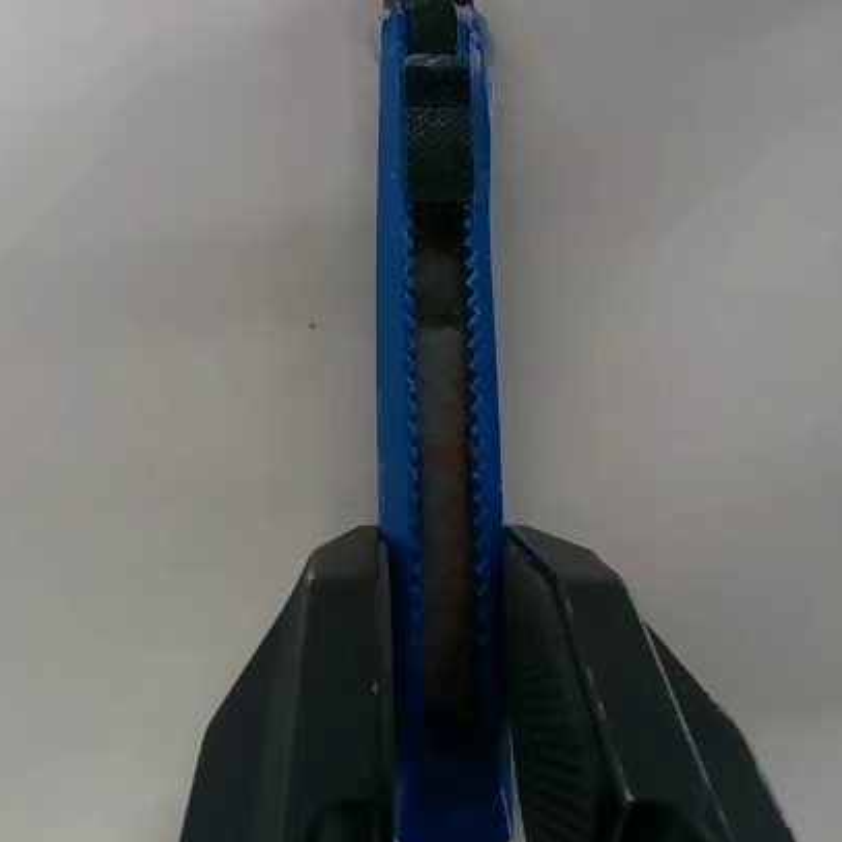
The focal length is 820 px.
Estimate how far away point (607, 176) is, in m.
0.109
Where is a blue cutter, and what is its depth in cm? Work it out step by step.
Position in the image: (437, 414)
Endpoints: (376, 438), (500, 434)
Apparent size = √((500 - 376)² + (438 - 434)²) = 124 px
Physical size ≈ 1.4 cm
Depth = focal length × physical size / apparent size = 820 × 1.4 / 124 = 9.3 cm
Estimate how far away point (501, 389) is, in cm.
10.7
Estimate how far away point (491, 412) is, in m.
0.095
